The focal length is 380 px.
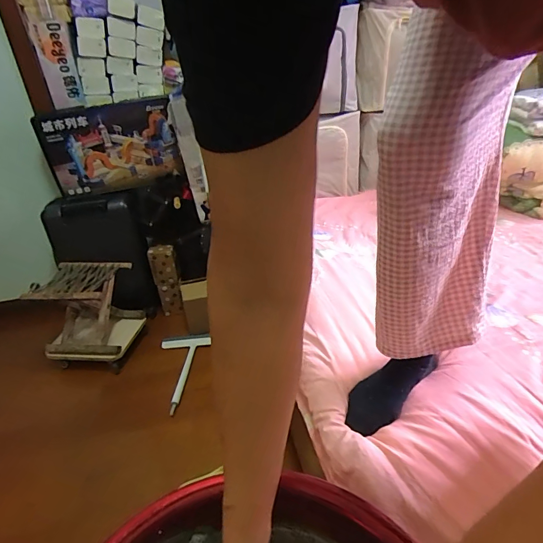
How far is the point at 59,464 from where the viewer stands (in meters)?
1.230

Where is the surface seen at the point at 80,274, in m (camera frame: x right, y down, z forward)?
(-0.757, 0.010, 1.498)

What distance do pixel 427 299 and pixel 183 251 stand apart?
1.353 m

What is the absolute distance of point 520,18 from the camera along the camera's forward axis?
0.593 feet

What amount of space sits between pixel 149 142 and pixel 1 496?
1.334 metres

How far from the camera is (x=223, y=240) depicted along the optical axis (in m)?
0.290

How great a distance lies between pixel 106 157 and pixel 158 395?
101.4cm

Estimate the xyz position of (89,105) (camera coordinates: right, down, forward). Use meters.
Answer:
(-0.763, -0.699, 1.587)

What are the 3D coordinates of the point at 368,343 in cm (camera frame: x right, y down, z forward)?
(19.7, 14.5, 76.6)

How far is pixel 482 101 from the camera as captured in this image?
425mm

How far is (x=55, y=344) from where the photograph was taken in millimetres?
1443

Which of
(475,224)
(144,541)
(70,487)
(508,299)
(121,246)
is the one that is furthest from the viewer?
(121,246)

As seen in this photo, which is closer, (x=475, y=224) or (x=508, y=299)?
(x=475, y=224)

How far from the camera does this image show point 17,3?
1485 mm

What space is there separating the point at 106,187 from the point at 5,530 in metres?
1.226

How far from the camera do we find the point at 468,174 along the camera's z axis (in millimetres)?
477

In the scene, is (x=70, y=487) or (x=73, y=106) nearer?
(x=70, y=487)

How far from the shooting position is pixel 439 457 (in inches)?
20.96

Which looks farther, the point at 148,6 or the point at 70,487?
the point at 148,6

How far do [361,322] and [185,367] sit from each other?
85.4 centimetres

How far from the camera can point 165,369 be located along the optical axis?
1642mm

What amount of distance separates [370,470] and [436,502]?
8.8cm

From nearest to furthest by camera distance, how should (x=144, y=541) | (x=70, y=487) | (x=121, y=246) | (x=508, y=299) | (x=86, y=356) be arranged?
(x=144, y=541), (x=508, y=299), (x=70, y=487), (x=86, y=356), (x=121, y=246)
